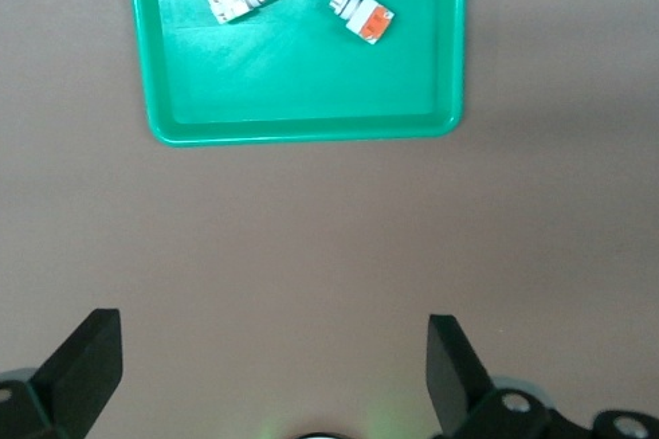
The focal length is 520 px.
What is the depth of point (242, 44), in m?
0.560
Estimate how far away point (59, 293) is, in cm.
65.7
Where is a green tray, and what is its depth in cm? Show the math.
Location: (291, 108)
Endpoints: (136, 26), (464, 5)
Size in pixels = √((464 − 136)² + (26 − 5)²) = 329 px
Actual size ≈ 33.5 cm
Depth = focal length × actual size / size in pixels = 520 × 33.5 / 329 = 52.9 cm
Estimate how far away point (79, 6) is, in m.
0.556
